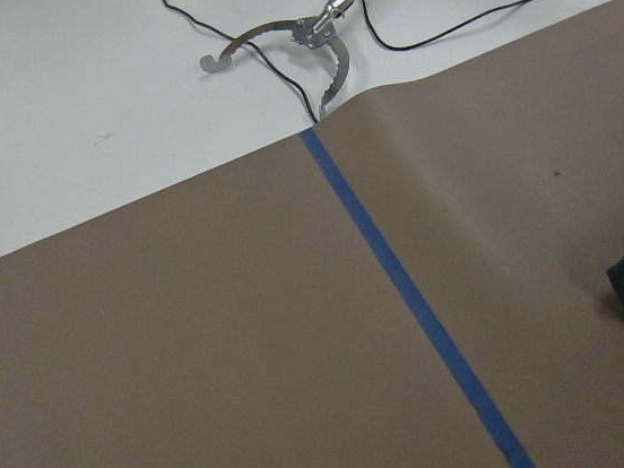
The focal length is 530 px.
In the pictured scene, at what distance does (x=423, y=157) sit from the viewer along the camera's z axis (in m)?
0.34

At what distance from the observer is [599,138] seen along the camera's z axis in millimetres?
335

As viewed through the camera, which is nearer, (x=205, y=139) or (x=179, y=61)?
(x=205, y=139)

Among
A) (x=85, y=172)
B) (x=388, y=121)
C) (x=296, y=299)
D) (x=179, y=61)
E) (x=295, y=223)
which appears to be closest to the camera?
(x=296, y=299)

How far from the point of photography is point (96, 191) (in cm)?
50.4

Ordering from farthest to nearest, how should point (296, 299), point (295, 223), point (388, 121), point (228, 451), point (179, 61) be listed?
point (179, 61) → point (388, 121) → point (295, 223) → point (296, 299) → point (228, 451)

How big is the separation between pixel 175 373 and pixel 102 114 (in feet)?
1.23

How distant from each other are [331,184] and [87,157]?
30.7 cm

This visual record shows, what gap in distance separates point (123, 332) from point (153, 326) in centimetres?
1.7

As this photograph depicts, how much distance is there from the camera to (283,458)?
0.26 meters

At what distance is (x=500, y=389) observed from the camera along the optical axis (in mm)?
258

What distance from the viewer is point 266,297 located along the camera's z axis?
304mm

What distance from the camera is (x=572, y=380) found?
10.08 inches

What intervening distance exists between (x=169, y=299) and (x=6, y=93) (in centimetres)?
43.9

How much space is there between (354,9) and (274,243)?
1.306 feet

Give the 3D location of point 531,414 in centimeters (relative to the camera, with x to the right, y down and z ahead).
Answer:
(10.5, 8.7, 25.0)

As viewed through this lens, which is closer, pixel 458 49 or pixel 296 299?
pixel 296 299

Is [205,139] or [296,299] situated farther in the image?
[205,139]

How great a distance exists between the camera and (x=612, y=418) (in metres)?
0.24

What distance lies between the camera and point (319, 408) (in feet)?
0.87

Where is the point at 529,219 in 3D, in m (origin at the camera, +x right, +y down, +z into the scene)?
(0.129, -0.008, 0.309)

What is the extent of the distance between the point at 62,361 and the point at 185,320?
0.07 metres

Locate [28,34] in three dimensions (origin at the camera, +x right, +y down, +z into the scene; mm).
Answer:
(-355, -250, 663)
